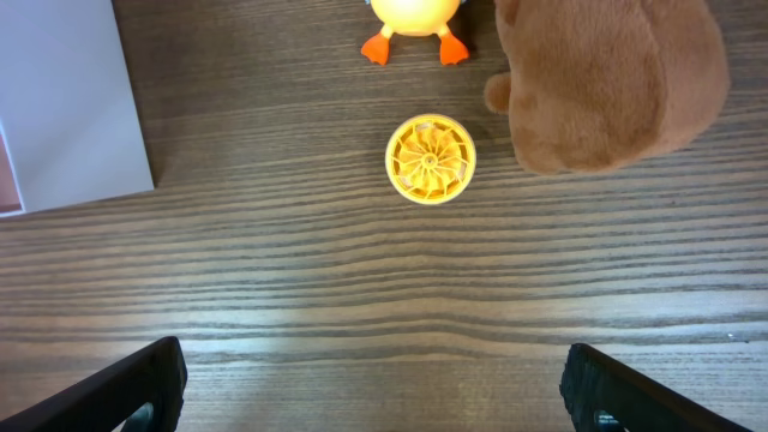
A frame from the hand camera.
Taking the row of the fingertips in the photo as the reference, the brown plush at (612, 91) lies above it.
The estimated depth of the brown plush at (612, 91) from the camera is 16 cm.
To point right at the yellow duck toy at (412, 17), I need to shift 2 cm right and 8 cm up.
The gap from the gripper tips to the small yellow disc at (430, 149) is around 15 cm.
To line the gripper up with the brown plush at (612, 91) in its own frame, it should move 9 cm right and 5 cm up.
